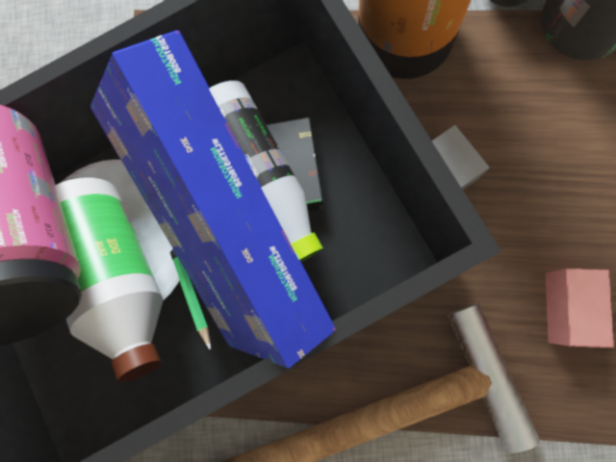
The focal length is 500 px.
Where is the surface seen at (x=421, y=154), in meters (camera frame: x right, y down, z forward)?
(0.071, -0.048, 0.313)

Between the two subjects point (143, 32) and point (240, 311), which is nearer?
point (240, 311)

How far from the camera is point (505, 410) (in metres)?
0.37

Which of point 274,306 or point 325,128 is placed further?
point 325,128

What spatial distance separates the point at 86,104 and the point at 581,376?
445 millimetres

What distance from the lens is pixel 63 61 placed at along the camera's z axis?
343 millimetres

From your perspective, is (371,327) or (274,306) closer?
(274,306)

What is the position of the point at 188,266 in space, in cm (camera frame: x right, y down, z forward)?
(-8.1, 2.4, 33.7)

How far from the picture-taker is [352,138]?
0.44 m

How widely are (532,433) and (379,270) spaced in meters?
0.17

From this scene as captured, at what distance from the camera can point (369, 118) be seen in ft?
1.25

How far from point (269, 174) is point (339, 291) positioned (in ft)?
0.40

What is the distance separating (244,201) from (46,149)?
232mm

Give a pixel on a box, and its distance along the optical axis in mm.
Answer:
(209, 200), 264 mm

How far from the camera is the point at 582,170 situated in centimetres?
42.3

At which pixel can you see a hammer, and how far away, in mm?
(421, 403), 378 mm

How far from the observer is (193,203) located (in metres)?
0.26

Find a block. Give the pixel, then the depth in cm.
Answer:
(579,308), 36.6 cm

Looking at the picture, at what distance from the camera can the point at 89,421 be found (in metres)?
0.42

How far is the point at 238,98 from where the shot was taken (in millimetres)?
374

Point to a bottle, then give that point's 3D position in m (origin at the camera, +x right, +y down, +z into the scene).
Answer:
(111, 278), at (-0.134, 0.032, 0.337)
